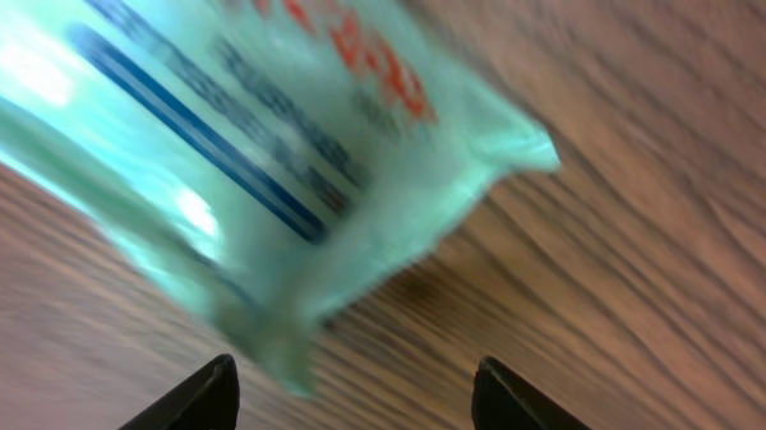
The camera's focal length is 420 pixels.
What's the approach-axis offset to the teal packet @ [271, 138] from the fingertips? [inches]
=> About 1 in along the axis.
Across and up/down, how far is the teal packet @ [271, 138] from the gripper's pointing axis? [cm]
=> It's 2 cm left and 5 cm up.
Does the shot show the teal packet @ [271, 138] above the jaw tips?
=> Yes.
